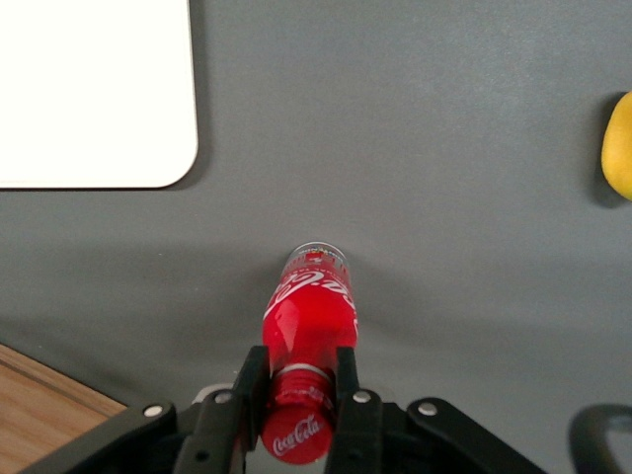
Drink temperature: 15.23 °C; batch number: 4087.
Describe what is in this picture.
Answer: A black gripper holds a red Coca-Cola bottle over a grey surface, with a white rounded-corner object, a piece of wood and something yellow near the edges.
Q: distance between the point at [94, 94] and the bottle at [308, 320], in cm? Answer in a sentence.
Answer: The Euclidean distance from the point at [94, 94] to the bottle at [308, 320] measures 24.3 centimeters.
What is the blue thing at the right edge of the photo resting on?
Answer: It's yellow, and on the grey surface.
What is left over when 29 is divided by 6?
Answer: The remainder is 5.
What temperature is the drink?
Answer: The drink is at 15.23 °C.
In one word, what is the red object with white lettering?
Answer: Bottle
